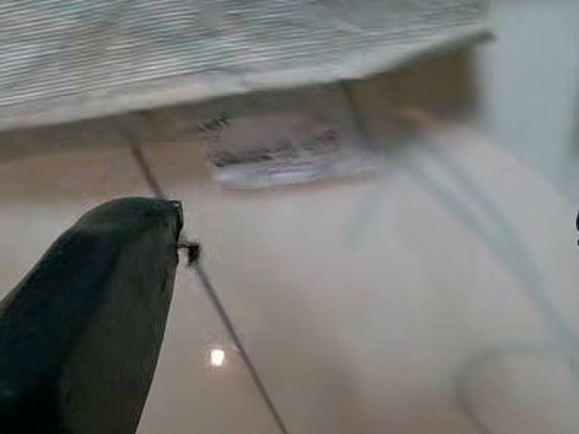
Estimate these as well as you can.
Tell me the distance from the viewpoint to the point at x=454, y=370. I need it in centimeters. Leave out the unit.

34.8

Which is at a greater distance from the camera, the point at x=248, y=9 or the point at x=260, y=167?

point at x=260, y=167

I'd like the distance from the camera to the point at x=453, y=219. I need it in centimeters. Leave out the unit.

25.6

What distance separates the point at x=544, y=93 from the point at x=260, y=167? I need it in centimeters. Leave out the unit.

11.8

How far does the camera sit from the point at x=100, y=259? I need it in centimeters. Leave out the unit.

7.3

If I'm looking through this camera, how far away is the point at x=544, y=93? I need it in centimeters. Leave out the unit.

19.9

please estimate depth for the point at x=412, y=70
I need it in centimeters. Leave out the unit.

20.1

